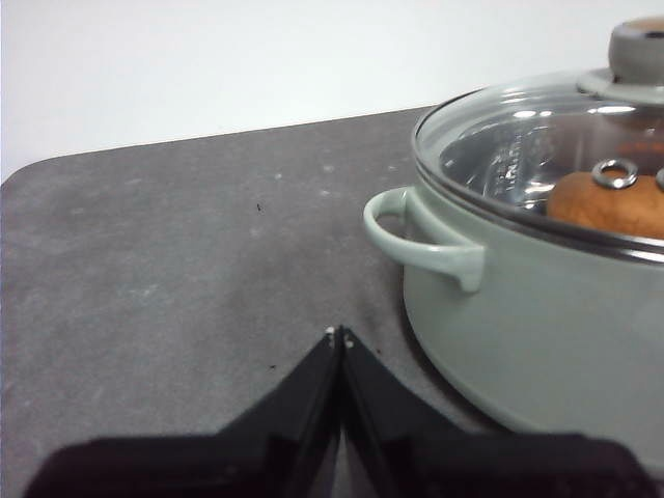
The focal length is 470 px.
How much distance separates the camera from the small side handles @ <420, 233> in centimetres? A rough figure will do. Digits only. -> 25
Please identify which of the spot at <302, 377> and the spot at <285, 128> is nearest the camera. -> spot at <302, 377>
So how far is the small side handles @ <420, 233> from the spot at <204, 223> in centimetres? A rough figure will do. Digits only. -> 32
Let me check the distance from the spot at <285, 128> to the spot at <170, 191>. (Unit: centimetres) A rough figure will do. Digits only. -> 24
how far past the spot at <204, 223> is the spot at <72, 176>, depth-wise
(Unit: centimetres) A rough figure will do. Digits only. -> 14
